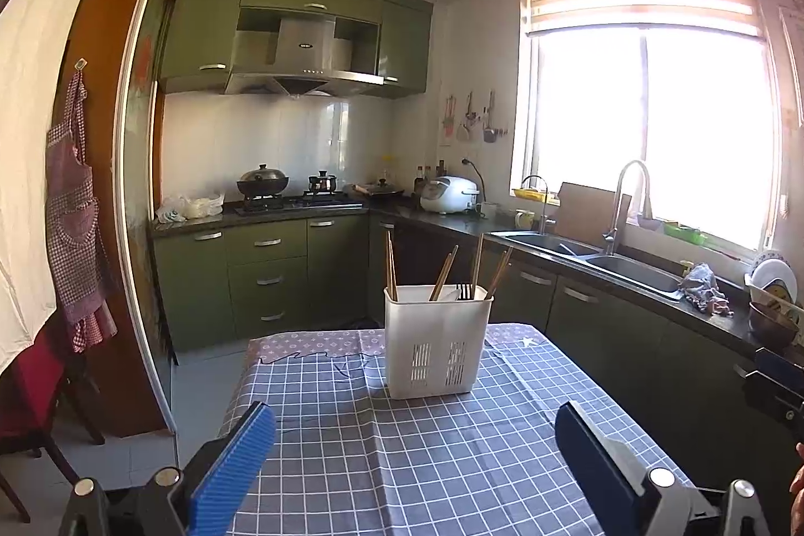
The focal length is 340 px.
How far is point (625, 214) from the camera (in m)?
1.25
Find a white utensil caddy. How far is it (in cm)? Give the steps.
Position in the image: (437, 345)
Opposite edges: (385, 342), (483, 341)
Span in pixels = √((483 − 385)² + (342 − 341)²) = 98 px
Real span ≈ 13.9 cm
Distance = focal length × real span / span in pixels = 340 × 13.9 / 98 = 48.2 cm
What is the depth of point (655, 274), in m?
1.09
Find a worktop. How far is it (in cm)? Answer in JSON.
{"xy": [417, 503], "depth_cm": 32.7}
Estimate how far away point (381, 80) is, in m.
1.75
